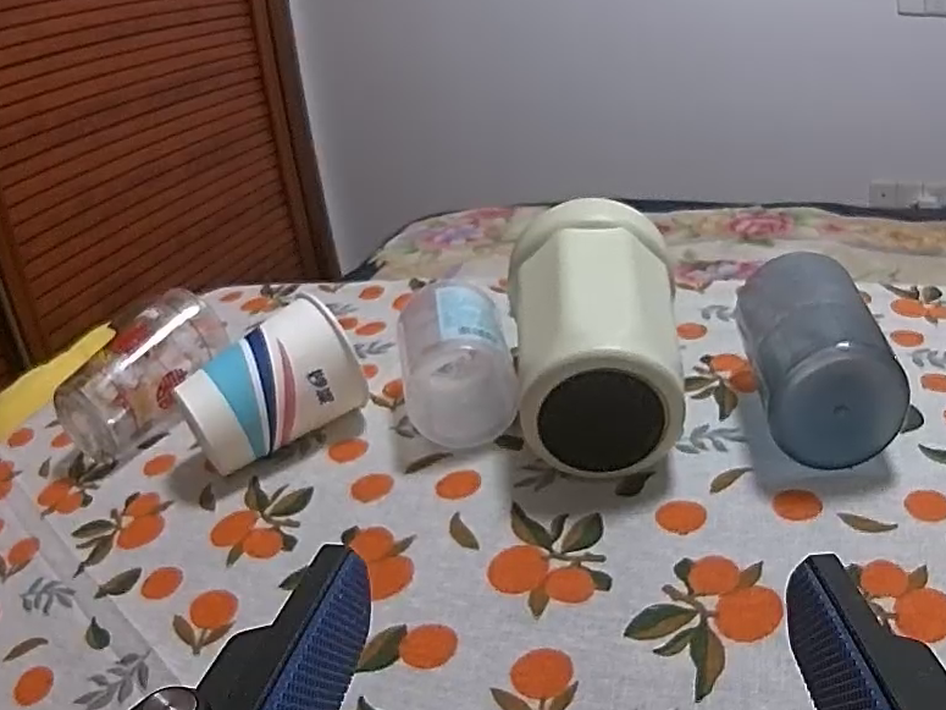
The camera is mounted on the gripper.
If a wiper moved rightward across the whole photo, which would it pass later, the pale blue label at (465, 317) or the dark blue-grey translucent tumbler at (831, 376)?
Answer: the dark blue-grey translucent tumbler
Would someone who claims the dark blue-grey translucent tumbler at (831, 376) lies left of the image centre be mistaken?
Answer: yes
